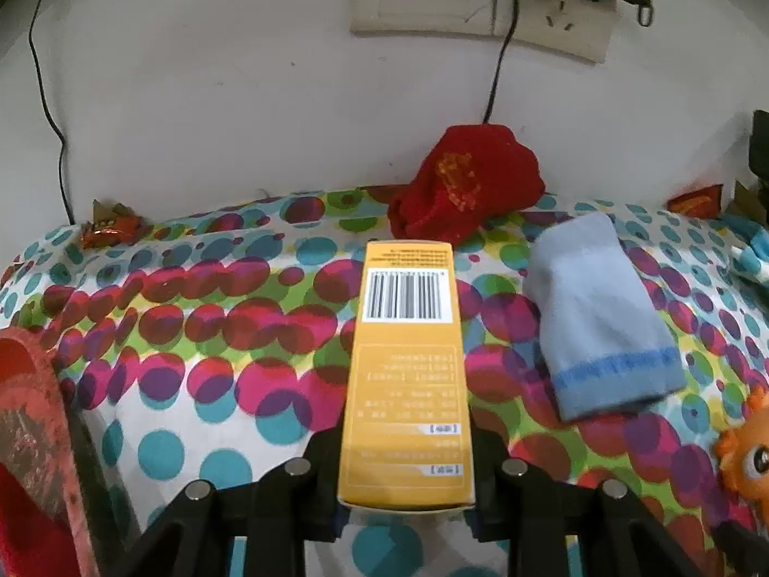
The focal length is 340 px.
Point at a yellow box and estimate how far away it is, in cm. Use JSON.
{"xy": [408, 384], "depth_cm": 8.1}
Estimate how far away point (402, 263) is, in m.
0.11
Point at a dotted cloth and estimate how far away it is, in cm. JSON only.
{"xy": [203, 318], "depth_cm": 15.7}
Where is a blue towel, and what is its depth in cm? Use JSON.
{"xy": [597, 313], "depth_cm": 12.3}
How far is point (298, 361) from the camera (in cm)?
14.4
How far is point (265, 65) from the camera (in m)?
0.15
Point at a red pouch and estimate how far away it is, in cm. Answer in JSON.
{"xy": [466, 181], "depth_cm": 16.2}
